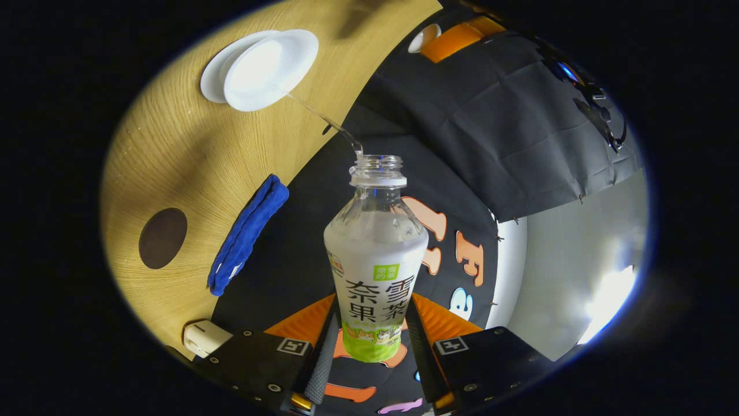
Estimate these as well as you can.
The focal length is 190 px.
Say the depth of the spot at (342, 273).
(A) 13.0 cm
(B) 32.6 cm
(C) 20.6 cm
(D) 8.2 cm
(D) 8.2 cm
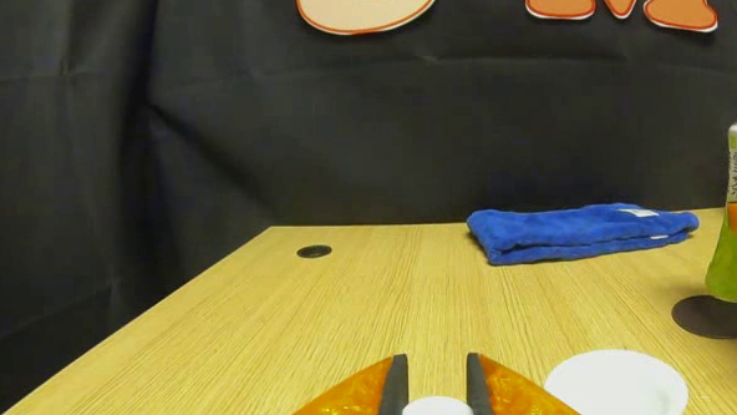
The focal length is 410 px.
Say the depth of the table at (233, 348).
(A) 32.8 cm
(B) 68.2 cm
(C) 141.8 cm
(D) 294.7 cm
(A) 32.8 cm
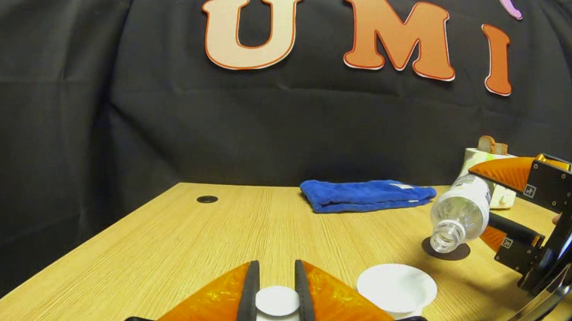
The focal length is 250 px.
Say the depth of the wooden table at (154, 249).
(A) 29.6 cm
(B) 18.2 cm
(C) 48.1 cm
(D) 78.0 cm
(A) 29.6 cm
